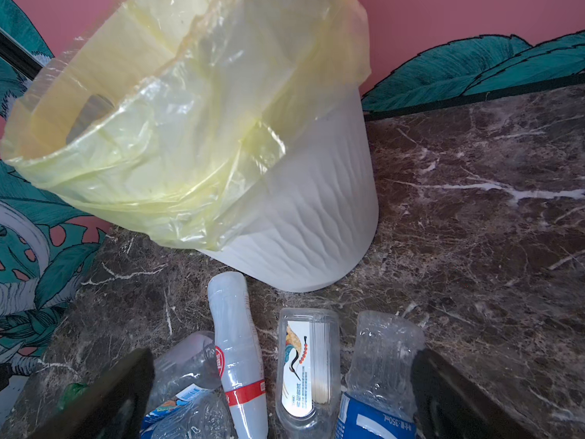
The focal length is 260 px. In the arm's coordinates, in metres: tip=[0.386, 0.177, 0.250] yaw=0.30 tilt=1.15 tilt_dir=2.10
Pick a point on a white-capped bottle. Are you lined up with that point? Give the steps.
White-capped bottle: pixel (238, 346)
Spot straight below the gripper: (373, 395)
Error right in the picture ≈ -0.146 m
Error up in the picture ≈ 0.048 m
Picture right, in the arm's axes = (cos(yaw), sin(yaw)) = (cos(0.30), sin(0.30)) = (0.955, 0.296)
Picture up, in the arm's axes = (-sin(yaw), cos(yaw)) = (-0.296, 0.955)
Move = error right × picture right + error up × picture up = -0.146 × (0.955, 0.296) + 0.048 × (-0.296, 0.955) = (-0.154, 0.003) m
Target = tip + move = (0.386, 0.177) + (-0.154, 0.003) = (0.232, 0.180) m
Distance to move = √((-0.154)² + 0.003²) = 0.154 m
Lined up (within 0.02 m)? 0.154 ≥ 0.02, so no
